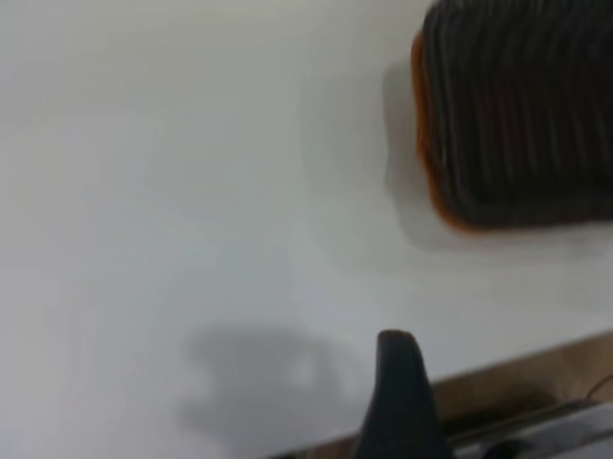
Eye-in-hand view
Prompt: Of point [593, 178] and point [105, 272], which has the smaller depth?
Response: Point [593, 178].

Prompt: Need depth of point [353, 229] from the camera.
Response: 56.6 centimetres.

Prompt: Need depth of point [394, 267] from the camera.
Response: 56.2 centimetres.

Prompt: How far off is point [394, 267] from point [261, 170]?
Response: 15.9 centimetres.

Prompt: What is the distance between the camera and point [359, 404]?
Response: 54.0 centimetres.

